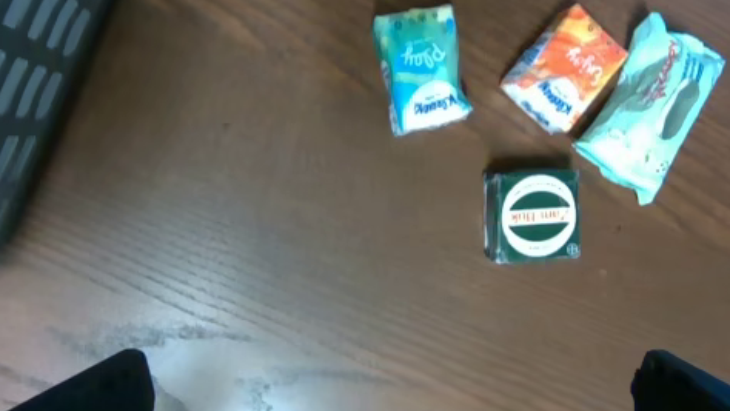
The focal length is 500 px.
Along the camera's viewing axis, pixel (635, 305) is 379 millimeters out.
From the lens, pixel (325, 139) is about 339 millimeters away.
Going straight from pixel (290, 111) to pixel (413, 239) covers 121 millimeters.
